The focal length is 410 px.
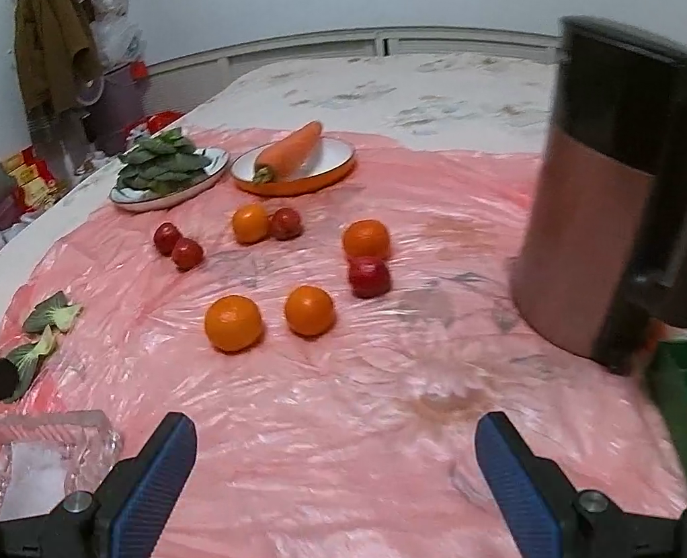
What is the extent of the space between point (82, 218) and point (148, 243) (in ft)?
0.728

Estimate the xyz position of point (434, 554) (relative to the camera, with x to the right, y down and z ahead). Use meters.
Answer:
(0.044, 0.129, 0.160)

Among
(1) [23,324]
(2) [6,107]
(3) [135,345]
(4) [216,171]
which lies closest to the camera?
(3) [135,345]

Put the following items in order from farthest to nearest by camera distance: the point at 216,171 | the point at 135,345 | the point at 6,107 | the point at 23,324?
the point at 6,107 → the point at 216,171 → the point at 23,324 → the point at 135,345

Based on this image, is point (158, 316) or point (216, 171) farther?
point (216, 171)

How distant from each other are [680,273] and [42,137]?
2.169 metres

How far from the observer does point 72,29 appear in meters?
1.224

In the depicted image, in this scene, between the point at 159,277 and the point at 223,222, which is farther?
the point at 223,222

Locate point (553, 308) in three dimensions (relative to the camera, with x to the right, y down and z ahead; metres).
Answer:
(0.160, 0.021, 0.286)

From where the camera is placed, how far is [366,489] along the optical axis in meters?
0.197

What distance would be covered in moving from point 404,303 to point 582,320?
14.0 centimetres

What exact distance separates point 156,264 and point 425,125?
0.490 meters

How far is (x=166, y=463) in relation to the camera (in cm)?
8.7

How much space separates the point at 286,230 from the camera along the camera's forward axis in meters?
0.414

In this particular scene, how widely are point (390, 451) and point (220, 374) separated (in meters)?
0.130

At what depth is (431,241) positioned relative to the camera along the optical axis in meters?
0.387

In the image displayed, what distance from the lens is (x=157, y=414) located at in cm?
25.2

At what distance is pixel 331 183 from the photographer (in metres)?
0.516

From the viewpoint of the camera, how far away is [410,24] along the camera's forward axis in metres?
1.641

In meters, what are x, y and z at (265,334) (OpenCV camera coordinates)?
(-0.059, 0.042, 0.307)

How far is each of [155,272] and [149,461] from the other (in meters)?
0.339

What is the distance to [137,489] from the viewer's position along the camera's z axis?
7.1 cm

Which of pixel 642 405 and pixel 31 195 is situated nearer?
pixel 642 405
